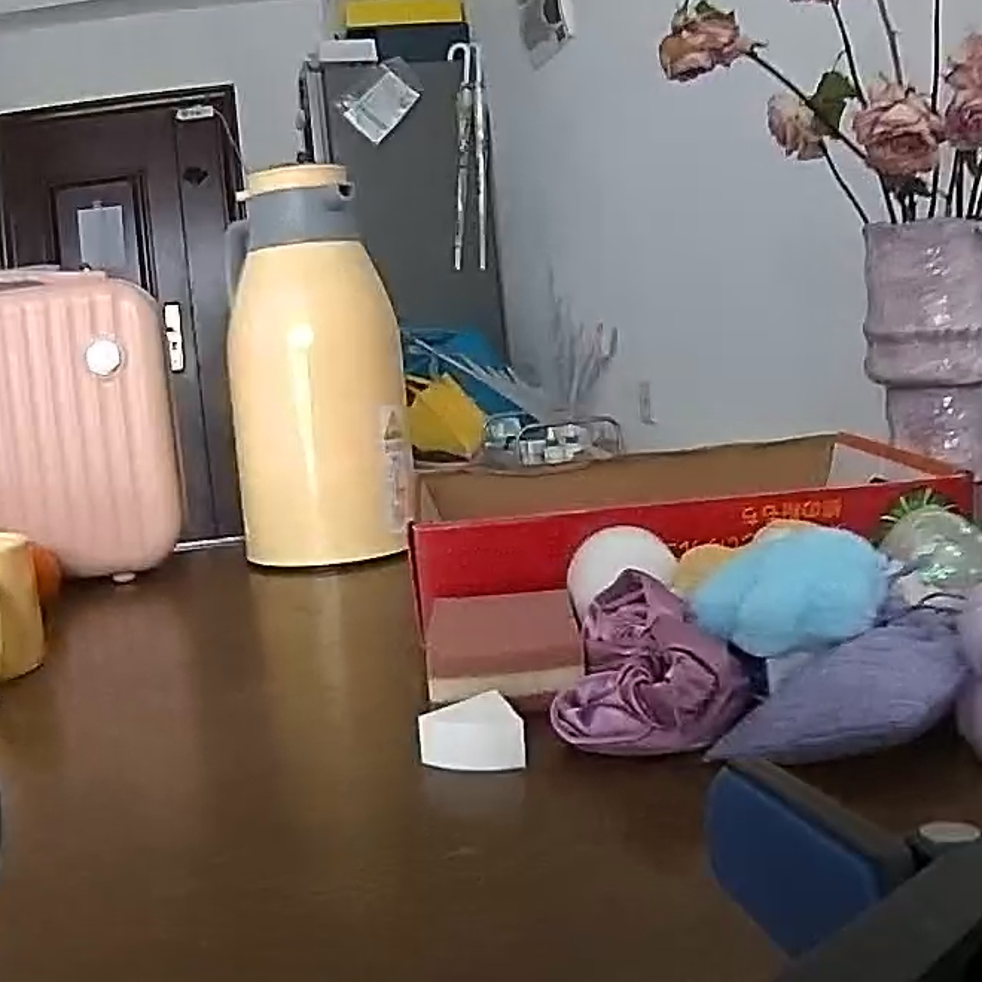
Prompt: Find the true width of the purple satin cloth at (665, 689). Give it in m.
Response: 0.066

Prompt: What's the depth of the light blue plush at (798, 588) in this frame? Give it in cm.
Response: 41.7

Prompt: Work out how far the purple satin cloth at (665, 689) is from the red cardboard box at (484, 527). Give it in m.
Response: 0.201

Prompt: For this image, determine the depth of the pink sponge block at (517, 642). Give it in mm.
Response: 494

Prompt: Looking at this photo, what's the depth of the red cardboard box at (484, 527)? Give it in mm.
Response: 589

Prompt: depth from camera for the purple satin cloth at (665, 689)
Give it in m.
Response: 0.403

